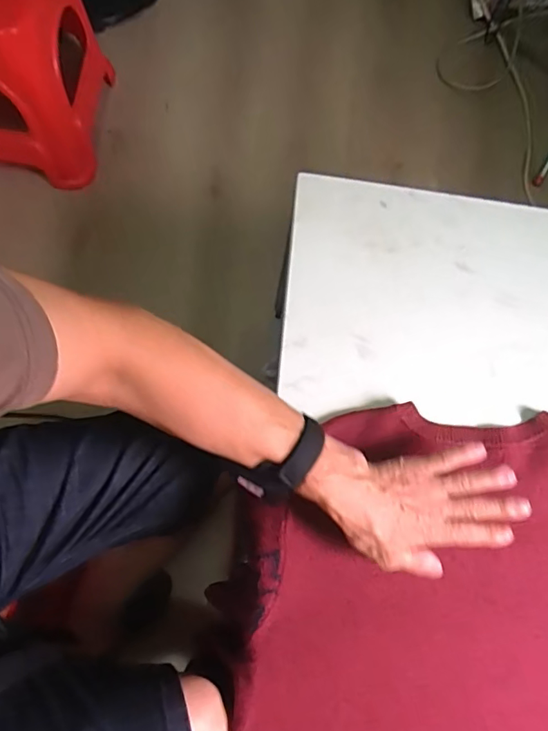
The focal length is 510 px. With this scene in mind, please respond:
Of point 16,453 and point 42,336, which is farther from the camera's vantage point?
point 16,453

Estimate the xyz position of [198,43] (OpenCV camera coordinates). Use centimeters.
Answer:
(-18.0, -73.7, 142.4)

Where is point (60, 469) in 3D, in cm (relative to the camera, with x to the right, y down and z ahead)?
(-21.4, 11.0, 49.9)

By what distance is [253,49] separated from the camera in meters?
1.415

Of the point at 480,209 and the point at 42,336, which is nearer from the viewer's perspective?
the point at 42,336

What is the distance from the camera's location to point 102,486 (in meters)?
0.507

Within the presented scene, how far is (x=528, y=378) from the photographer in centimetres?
54.9

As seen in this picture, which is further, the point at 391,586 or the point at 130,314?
the point at 391,586

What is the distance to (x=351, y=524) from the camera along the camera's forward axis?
404 mm

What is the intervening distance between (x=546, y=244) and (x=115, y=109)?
887 millimetres

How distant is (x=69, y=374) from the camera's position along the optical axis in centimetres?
29.7

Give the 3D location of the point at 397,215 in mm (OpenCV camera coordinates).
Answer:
(137, -152, 607)

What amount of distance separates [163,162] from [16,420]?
0.770 metres

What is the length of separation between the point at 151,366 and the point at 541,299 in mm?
459

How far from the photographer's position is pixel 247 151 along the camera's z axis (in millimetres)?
1151

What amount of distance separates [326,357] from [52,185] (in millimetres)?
792

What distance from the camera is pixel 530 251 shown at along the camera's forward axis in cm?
60.4

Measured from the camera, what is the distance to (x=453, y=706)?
406mm

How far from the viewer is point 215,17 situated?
4.584 feet

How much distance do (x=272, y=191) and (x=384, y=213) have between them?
1.849 feet

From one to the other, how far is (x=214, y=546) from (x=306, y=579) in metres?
0.471

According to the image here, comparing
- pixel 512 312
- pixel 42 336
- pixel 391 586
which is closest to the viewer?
pixel 42 336

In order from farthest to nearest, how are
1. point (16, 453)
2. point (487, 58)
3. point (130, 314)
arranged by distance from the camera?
point (487, 58) → point (16, 453) → point (130, 314)
